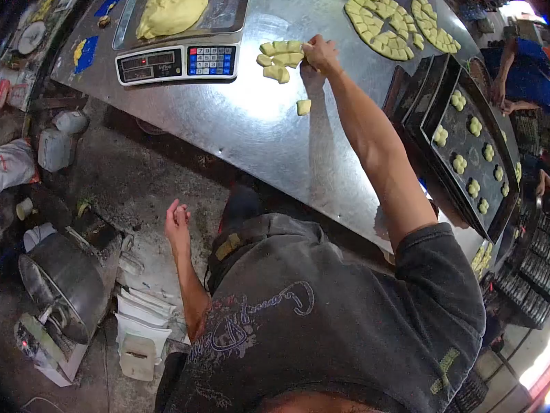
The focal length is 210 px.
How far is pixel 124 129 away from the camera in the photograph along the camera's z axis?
1.24 meters

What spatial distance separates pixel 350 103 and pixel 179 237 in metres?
0.48

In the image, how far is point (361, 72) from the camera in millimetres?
499

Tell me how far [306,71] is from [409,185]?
1.400 ft

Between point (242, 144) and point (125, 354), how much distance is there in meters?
1.56

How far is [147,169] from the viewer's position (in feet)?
4.38

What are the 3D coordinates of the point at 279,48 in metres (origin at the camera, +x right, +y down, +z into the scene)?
(0.007, -0.417, 0.443)

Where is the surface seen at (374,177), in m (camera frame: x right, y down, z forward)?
(0.146, -0.044, 0.286)

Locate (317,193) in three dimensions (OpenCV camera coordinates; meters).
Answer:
(0.124, -0.039, 0.610)

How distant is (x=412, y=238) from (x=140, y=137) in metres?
1.67

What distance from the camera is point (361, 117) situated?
1.021 feet

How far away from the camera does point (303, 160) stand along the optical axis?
1.875 feet

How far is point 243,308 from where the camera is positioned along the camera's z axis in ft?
0.79

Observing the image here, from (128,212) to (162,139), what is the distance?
634 mm

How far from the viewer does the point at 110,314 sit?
1060 mm

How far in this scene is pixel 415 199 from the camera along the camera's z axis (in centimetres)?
22.5

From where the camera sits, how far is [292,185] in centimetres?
59.3
